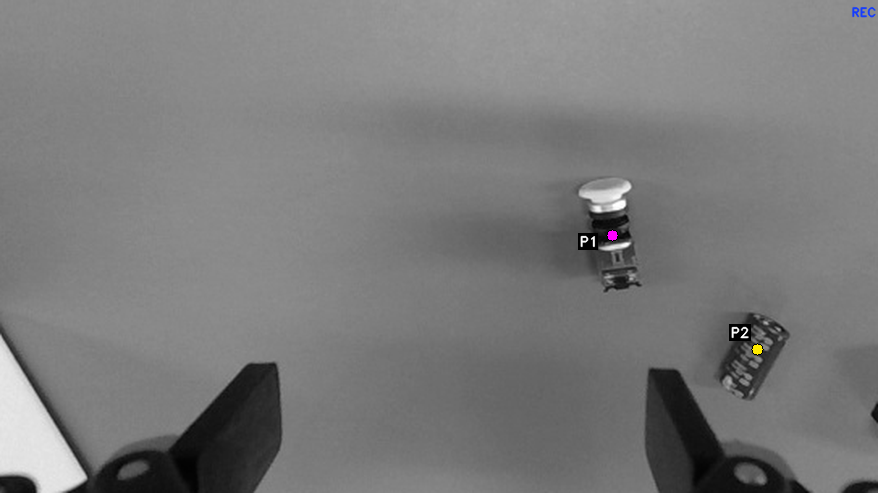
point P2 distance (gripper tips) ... 381 millimeters
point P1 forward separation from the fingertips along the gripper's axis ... 293 millimeters
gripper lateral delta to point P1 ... 88 millimeters to the right
